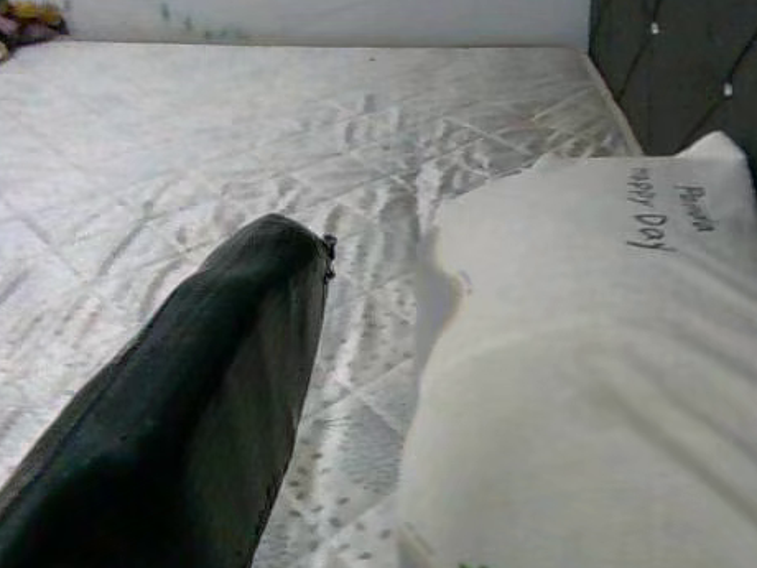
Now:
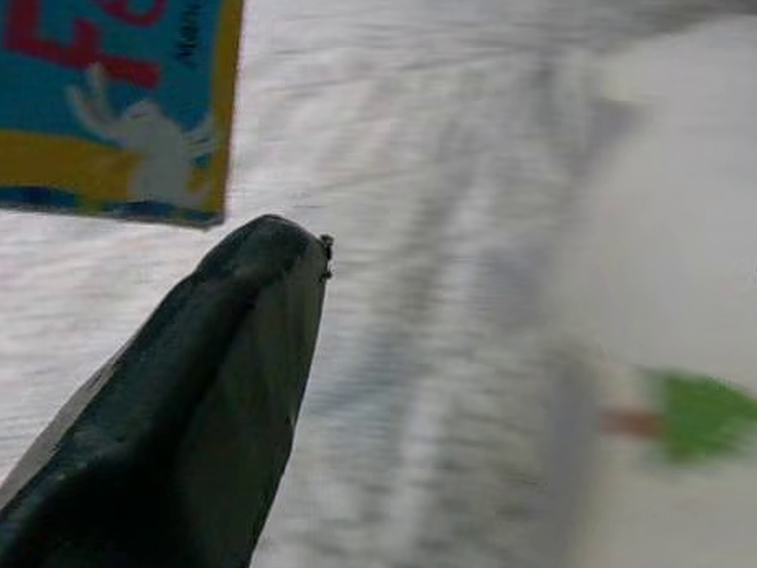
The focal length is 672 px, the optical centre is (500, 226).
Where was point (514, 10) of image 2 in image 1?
[370, 132]
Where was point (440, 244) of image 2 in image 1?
[318, 409]
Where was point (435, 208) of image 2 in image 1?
hidden
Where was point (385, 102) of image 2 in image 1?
hidden
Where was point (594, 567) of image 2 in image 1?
out of view
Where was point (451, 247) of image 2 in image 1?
[328, 411]
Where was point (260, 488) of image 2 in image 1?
on the gripper
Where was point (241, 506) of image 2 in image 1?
on the gripper
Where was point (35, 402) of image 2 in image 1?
out of view
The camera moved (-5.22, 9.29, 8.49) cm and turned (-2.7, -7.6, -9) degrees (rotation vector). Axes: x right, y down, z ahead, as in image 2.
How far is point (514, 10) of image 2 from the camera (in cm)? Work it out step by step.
Match in image 1: (370, 132)
Lens distortion: small
Without the rotation = (370, 132) rotated by (2.7, 7.6, 9) degrees = (478, 89)
Disparity in y = 89 − 10 = 79 px
Pixels from centre = 89 − 226 = -137 px
Depth = (focal length × move down − pixels from centre × move ahead) / disparity = (672 × 9.29 − (-137) × 8.49) / 79 = (6242.88 − (-1163.13)) / 79 = 7406.01 / 79 = 93.7 cm
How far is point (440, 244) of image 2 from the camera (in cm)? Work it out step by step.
Match in image 1: (318, 409)
Lens distortion: small
Without the rotation = (318, 409) rotated by (2.7, 7.6, 9) degrees = (389, 348)
Disparity in y = 348 − 244 = 104 px
Pixels from centre = 348 − 226 = 122 px
Depth = (focal length × move down − pixels from centre × move ahead) / disparity = (672 × 9.29 − 122 × 8.49) / 104 = (6242.88 − 1035.78) / 104 = 5207.1 / 104 = 50.1 cm
